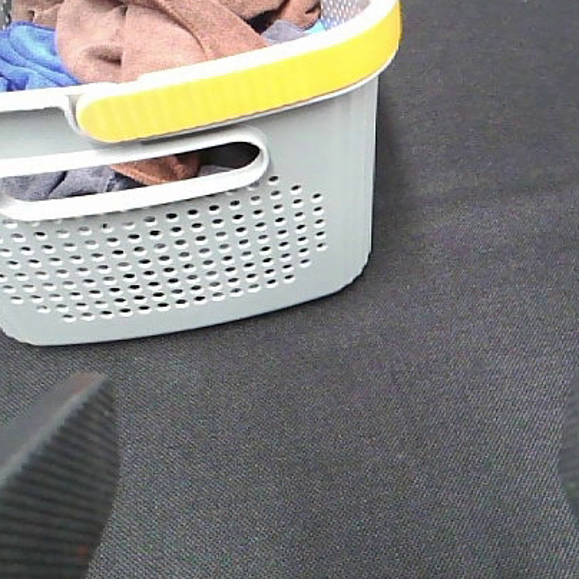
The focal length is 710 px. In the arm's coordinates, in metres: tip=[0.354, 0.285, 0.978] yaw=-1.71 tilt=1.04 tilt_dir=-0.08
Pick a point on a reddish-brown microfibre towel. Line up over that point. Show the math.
Reddish-brown microfibre towel: pixel (169, 10)
Where the gripper would land: below the image
Error right in the image ~ -0.107 m
Error up in the image ~ 0.310 m
Image right, in the arm's axes = (cos(yaw), sin(yaw)) = (cos(-1.71), sin(-1.71)) = (-0.139, -0.990)
Image up, in the arm's axes = (-sin(yaw), cos(yaw)) = (0.990, -0.139)
Move = error right * image right + error up * image up = -0.107 * (-0.139, -0.990) + 0.310 * (0.990, -0.139) = (0.322, 0.063) m
New position = tip + move = (0.354, 0.285) + (0.322, 0.063) = (0.676, 0.348) m
Distance to move = sqrt(0.322**2 + 0.063**2) = 0.328 m
Lined up to begin with (within 0.02 m)? 0.328 >= 0.02, so no
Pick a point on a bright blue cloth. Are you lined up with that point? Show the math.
Bright blue cloth: pixel (19, 58)
Where the gripper would land: below the image
Error right in the image ~ -0.224 m
Error up in the image ~ 0.336 m
Image right, in the arm's axes = (cos(yaw), sin(yaw)) = (cos(-1.71), sin(-1.71)) = (-0.139, -0.990)
Image up, in the arm's axes = (-sin(yaw), cos(yaw)) = (0.990, -0.139)
Move = error right * image right + error up * image up = -0.224 * (-0.139, -0.990) + 0.336 * (0.990, -0.139) = (0.364, 0.175) m
New position = tip + move = (0.354, 0.285) + (0.364, 0.175) = (0.718, 0.460) m
Distance to move = sqrt(0.364**2 + 0.175**2) = 0.404 m
Lined up (within 0.02 m)? 0.404 >= 0.02, so no
